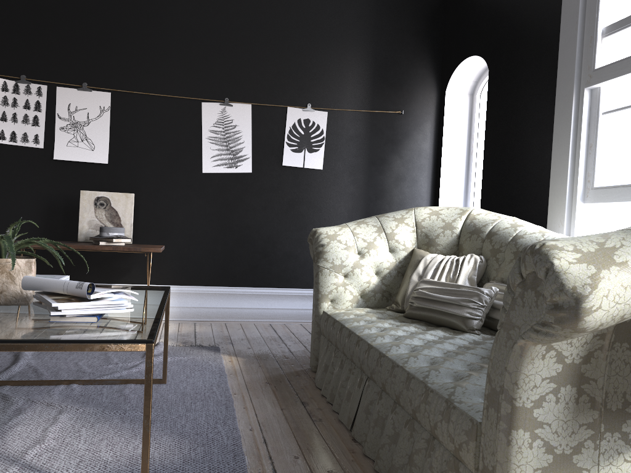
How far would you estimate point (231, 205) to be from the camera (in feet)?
17.2

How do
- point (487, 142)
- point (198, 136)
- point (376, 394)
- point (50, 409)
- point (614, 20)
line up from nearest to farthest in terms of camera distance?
point (376, 394) < point (50, 409) < point (614, 20) < point (487, 142) < point (198, 136)

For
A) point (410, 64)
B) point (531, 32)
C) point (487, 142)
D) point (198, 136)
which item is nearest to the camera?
point (531, 32)

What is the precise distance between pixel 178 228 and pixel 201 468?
3337mm

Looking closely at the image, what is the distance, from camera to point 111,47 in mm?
4929

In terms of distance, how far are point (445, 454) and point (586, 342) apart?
2.02ft

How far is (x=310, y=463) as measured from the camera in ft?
7.18

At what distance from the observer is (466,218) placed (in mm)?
3577

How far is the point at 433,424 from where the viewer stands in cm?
181

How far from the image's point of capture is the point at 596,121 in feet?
11.1

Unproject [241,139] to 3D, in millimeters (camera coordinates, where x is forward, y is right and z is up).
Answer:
(5223, -710, 1032)

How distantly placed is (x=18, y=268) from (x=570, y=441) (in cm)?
204

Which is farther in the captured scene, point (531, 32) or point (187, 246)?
point (187, 246)

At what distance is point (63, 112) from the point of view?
16.0 ft

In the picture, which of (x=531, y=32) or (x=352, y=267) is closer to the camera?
(x=352, y=267)

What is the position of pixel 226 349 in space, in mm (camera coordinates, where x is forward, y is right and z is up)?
(4072, -664, -761)

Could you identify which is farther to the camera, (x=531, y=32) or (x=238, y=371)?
(x=531, y=32)

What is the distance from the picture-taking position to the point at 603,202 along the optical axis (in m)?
3.29

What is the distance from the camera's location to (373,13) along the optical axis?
5.45m

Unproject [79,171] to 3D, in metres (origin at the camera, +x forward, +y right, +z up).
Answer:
(4.92, -2.13, 0.68)

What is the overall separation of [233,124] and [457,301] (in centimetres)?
318

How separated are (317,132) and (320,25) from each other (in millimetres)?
1043

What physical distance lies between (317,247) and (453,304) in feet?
3.59
